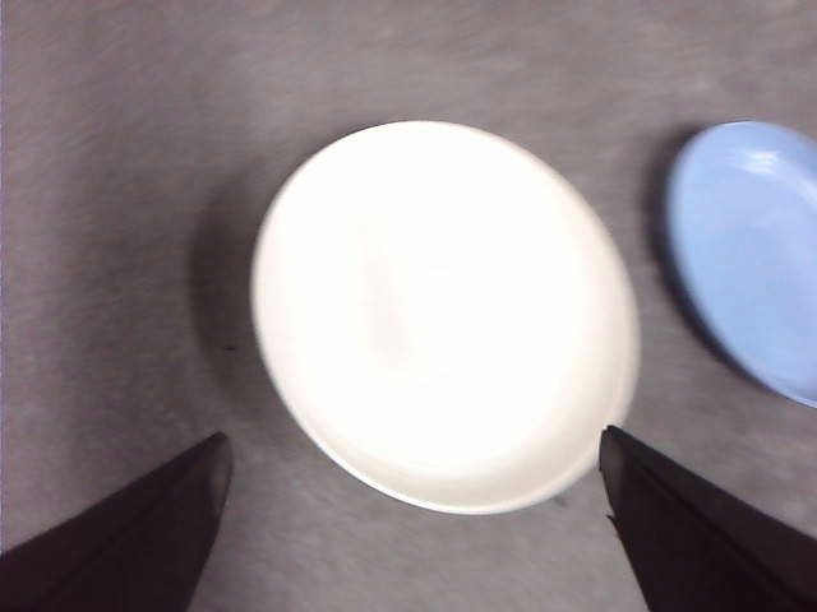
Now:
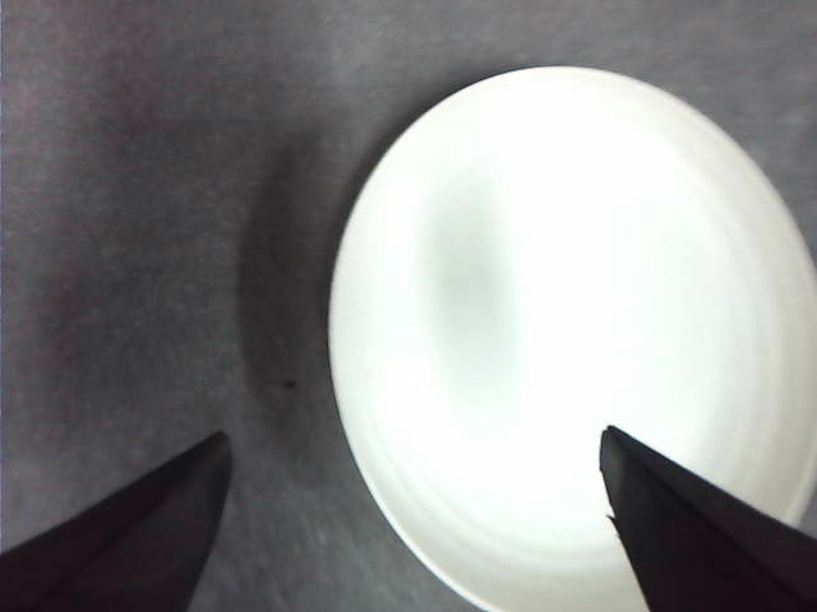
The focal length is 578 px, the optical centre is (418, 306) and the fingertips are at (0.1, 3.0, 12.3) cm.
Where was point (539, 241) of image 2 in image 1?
[414, 243]
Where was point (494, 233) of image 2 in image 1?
[379, 239]
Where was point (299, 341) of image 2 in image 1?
[235, 316]
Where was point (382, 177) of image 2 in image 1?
[288, 200]
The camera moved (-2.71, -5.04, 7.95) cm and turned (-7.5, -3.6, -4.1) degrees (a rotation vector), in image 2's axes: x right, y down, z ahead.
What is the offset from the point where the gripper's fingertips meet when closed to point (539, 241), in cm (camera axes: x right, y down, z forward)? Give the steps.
Match in image 1: (414, 243)
Lens distortion: small
Corrected for the turn = (414, 243) rotated by (7.5, 3.6, 4.1) degrees = (458, 166)
Disparity in x = 458 - 539 = -81 px
Pixels from centre = 458 - 418 = 40 px
Depth = (focal length × move right - pixels from centre × move ahead) / disparity = (578 × (-2.71) - 40 × 7.95) / (-81) = (-1566.38 - 318) / (-81) = -1884.38 / (-81) = 23.3 cm
Right of the camera = (x - centre x) × depth / focal length = (539 - 418) × 23.3 / 578 = 4.9 cm
Down from the camera = (y - centre y) × depth / focal length = (241 - 306) × 23.3 / 578 = -2.6 cm
From the fingertips = (right, down, depth) - fingertips = (4.9, -2.6, 23.3) - (0.1, 3.0, 12.3) = (4.8, -5.6, 11.0) cm
Is that point where the fingertips would close? no
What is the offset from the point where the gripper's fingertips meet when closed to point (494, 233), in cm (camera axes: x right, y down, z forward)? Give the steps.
Match in image 1: (379, 239)
Lens distortion: small
Corrected for the turn = (379, 239) rotated by (7.5, 3.6, 4.1) degrees = (423, 160)
Disparity in y = 160 - 233 = -73 px
Pixels from centre = 160 - 306 = -146 px
Depth = (focal length × move down - pixels from centre × move ahead) / disparity = (578 × (-5.04) - (-146) × 7.95) / (-73) = (-2913.12 - (-1160.7)) / (-73) = -1752.42 / (-73) = 24.0 cm
Right of the camera = (x - centre x) × depth / focal length = (494 - 418) × 24.0 / 578 = 3.2 cm
Down from the camera = (y - centre y) × depth / focal length = (233 - 306) × 24.0 / 578 = -3.0 cm
From the fingertips = (right, down, depth) - fingertips = (3.2, -3.0, 24.0) - (0.1, 3.0, 12.3) = (3.1, -6.0, 11.7) cm
Is that point where the fingertips would close? no
